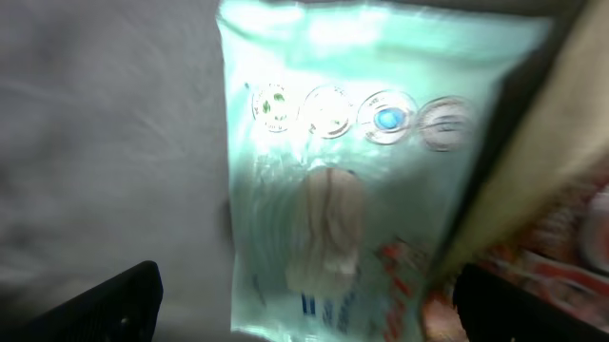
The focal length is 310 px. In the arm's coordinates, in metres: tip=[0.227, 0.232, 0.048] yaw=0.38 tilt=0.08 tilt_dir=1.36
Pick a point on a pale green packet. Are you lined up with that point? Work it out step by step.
Pale green packet: pixel (363, 80)
Where the gripper would land: (300, 228)
Error right in the picture ≈ 0.016 m
Error up in the picture ≈ 0.059 m
Picture right, in the arm's axes = (cos(yaw), sin(yaw)) = (cos(0.38), sin(0.38)) = (0.929, 0.371)
Picture up, in the arm's axes = (-sin(yaw), cos(yaw)) = (-0.371, 0.929)
Move = error right × picture right + error up × picture up = 0.016 × (0.929, 0.371) + 0.059 × (-0.371, 0.929) = (-0.007, 0.061) m
New position = tip + move = (0.227, 0.232) + (-0.007, 0.061) = (0.220, 0.293) m
Length of the move = √((-0.007)² + 0.061²) = 0.061 m
Lined up (within 0.02 m)? 0.061 ≥ 0.02, so no
